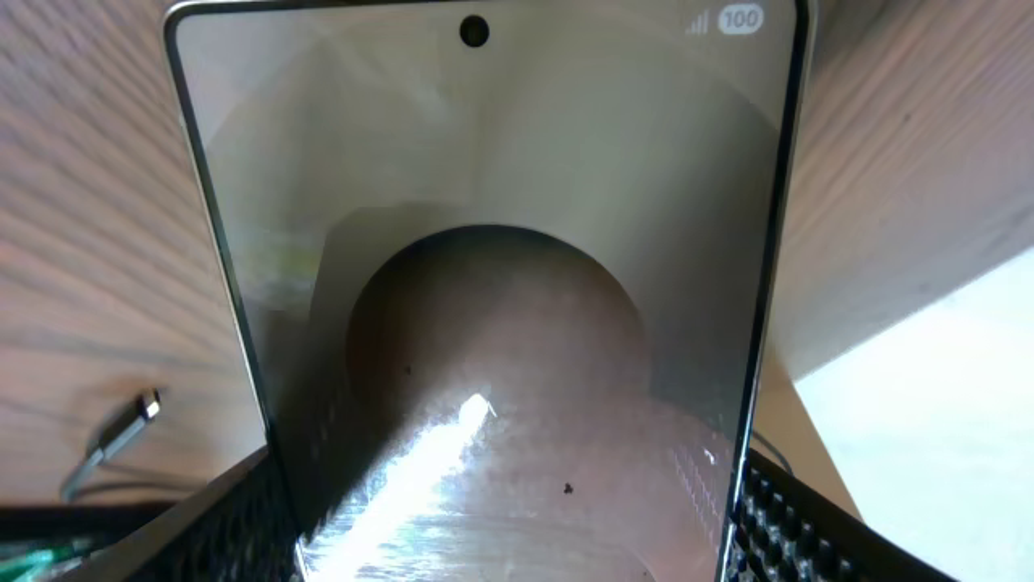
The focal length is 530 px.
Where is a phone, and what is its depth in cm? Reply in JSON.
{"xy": [493, 168], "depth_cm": 6.8}
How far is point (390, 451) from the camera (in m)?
0.085
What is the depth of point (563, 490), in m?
0.087
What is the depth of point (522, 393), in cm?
8.1
